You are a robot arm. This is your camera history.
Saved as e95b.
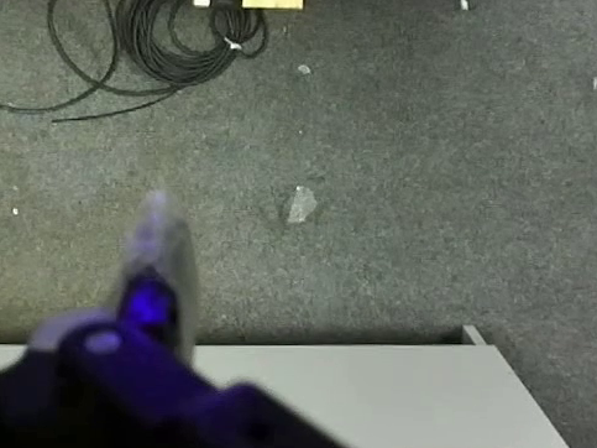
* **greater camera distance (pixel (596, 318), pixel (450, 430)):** pixel (596, 318)
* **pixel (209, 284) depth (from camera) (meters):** 1.202
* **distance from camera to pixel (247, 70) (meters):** 1.143
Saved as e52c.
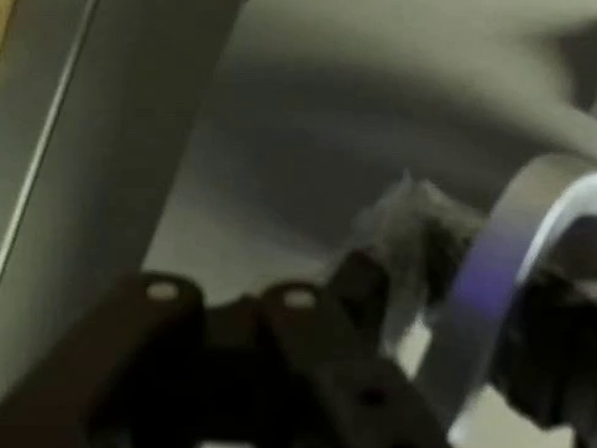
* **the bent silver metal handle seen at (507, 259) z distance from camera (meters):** 0.142
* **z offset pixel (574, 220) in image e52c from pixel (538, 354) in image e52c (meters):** 0.048
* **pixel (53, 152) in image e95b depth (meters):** 1.156
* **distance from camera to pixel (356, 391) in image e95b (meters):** 1.036
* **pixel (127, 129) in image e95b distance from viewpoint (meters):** 1.153
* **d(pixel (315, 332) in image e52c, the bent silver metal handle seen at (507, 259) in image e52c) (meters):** 0.038
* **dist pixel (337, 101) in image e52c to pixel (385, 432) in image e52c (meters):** 0.113
